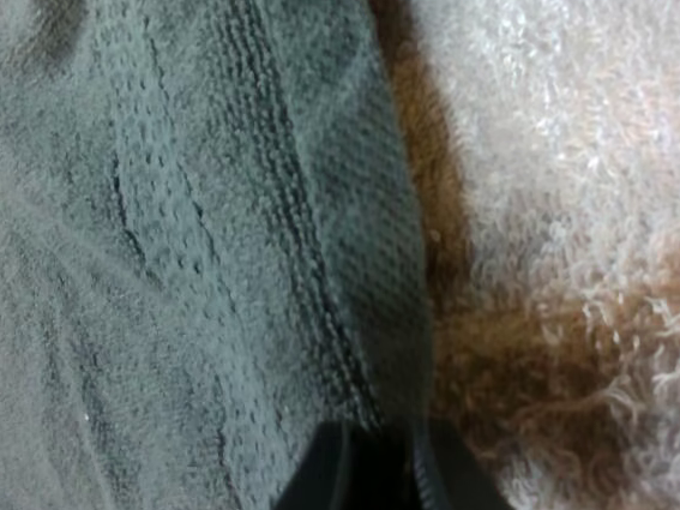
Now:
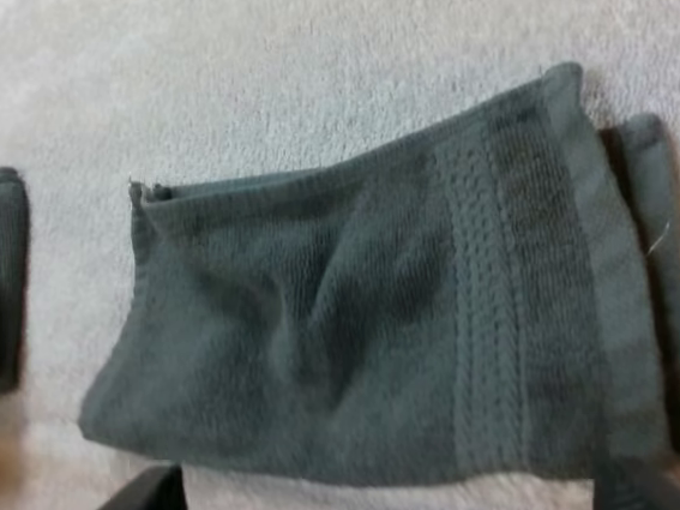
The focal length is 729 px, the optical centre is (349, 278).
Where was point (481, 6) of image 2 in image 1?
out of view
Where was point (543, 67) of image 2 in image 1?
out of view
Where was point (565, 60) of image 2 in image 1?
out of view
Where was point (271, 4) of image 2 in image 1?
out of view
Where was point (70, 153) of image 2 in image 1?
out of view
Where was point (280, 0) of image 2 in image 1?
out of view
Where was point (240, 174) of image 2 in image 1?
out of view
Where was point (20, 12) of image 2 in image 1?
out of view
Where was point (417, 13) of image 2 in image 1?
out of view
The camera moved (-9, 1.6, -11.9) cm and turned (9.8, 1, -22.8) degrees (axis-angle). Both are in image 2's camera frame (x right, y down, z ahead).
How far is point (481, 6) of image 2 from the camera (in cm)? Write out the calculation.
Match in image 1: out of view, so can't triangulate
Estimated depth: about 30.8 cm
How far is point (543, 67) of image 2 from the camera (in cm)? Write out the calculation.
Match in image 1: out of view, so can't triangulate
Estimated depth: about 28.7 cm
